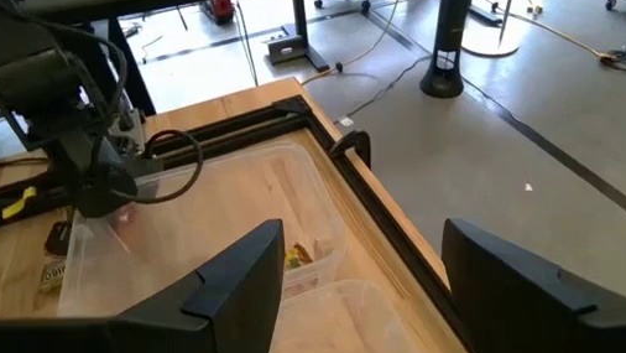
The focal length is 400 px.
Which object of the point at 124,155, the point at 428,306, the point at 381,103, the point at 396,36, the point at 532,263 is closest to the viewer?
the point at 532,263

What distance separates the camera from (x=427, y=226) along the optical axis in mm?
1608

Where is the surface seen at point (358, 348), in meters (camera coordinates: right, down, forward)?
(0.051, 0.190, 0.447)

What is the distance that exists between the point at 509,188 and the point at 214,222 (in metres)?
1.494

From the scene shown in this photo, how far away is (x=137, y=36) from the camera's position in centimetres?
305.5

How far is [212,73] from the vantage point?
8.472 ft

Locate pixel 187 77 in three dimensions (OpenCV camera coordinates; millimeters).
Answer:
(-791, -628, 2566)

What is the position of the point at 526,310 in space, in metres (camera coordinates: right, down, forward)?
(0.037, 0.023, 0.069)

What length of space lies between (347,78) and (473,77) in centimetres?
75.8

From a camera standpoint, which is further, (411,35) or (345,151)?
(411,35)

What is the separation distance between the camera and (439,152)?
1.907m

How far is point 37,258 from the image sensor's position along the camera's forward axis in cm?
57.8

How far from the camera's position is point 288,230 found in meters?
0.575

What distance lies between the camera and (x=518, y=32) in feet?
8.911

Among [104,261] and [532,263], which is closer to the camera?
[532,263]

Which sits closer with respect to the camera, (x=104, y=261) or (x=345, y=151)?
(x=104, y=261)

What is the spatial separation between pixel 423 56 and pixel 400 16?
0.635 metres

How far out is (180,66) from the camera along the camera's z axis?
8.791 feet

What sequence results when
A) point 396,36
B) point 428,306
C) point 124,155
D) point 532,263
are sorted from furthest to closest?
point 396,36
point 124,155
point 428,306
point 532,263

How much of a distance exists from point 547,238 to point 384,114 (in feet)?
3.310

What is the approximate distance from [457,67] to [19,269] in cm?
219.3

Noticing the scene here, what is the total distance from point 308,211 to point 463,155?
1.487 metres

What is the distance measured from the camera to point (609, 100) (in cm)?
209.2
